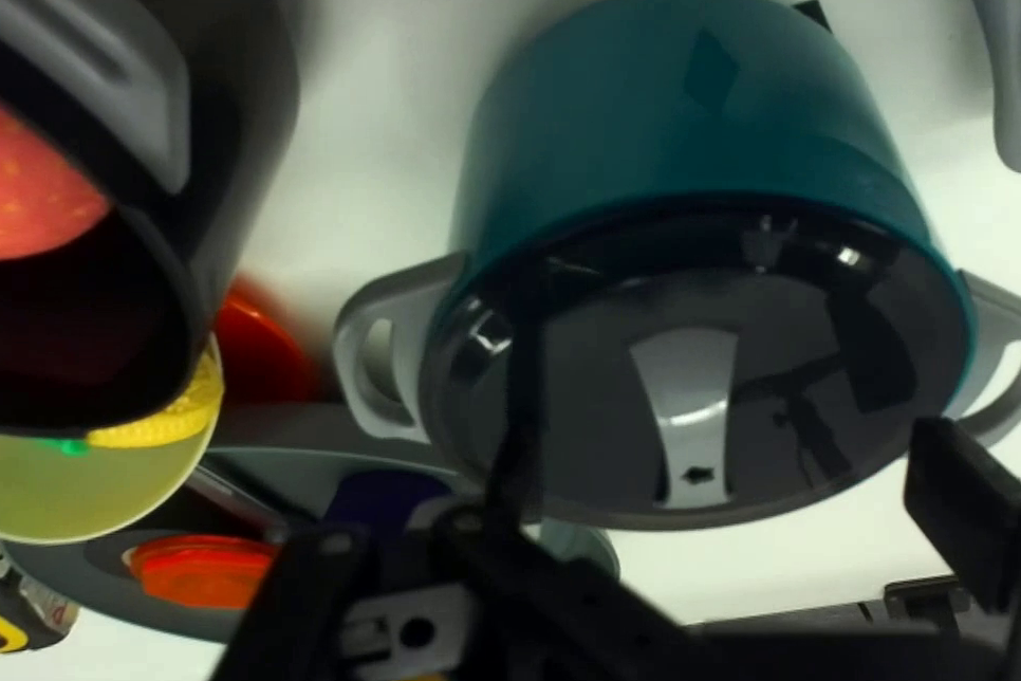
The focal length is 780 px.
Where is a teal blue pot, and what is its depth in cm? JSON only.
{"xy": [689, 226], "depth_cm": 12.3}
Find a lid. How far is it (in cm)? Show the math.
Position in the image: (760, 325)
Endpoints: (423, 368), (965, 358)
Apparent size = sqrt((965 - 423)**2 + (368 - 358)**2) = 542 px
Actual size ~ 10.5 cm
Distance = focal length * actual size / apparent size = 780 * 10.5 / 542 = 15.1 cm
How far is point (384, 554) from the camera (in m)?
0.114
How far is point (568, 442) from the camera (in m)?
0.161
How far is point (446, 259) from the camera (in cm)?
14.2
